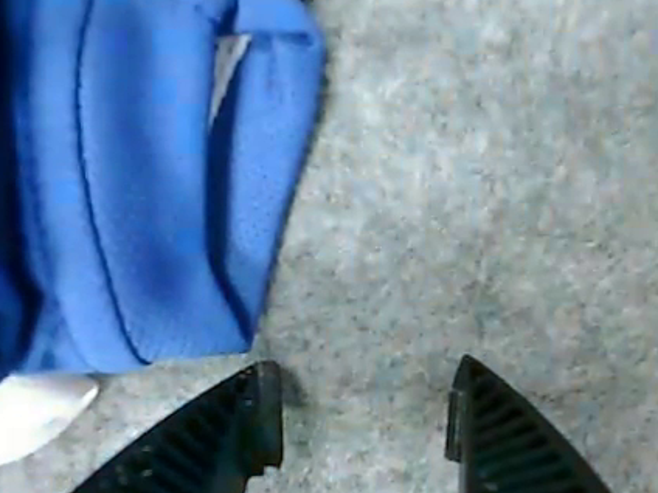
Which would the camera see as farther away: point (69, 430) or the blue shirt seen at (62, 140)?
Point (69, 430).
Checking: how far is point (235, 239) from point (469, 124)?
0.042 metres.
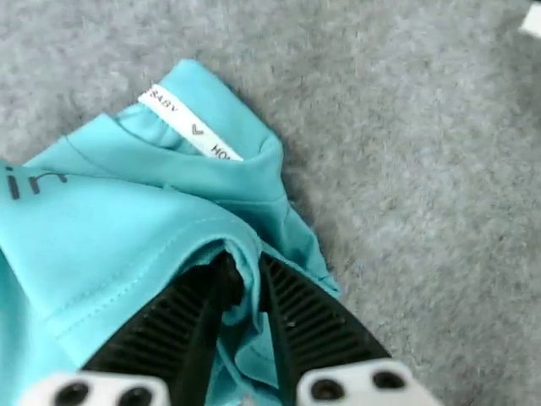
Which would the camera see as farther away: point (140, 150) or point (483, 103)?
Point (483, 103).
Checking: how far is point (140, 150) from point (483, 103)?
0.176 metres.
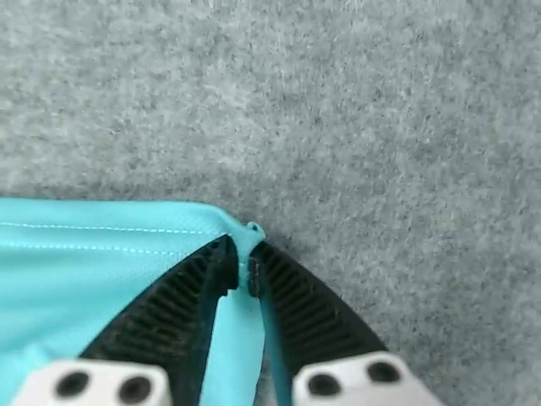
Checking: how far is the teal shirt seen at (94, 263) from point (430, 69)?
0.138 metres.
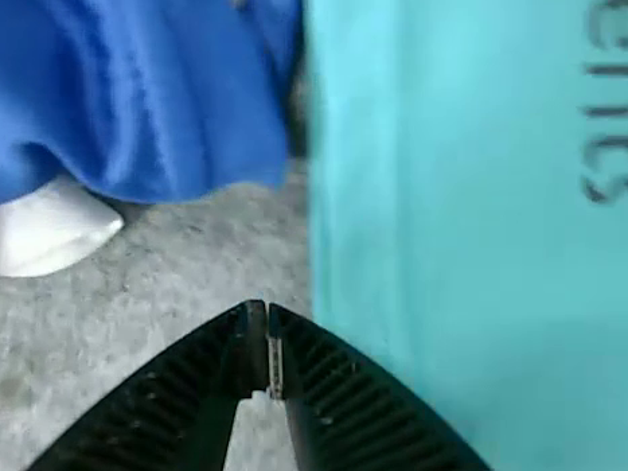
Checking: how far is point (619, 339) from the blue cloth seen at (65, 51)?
0.121 metres.
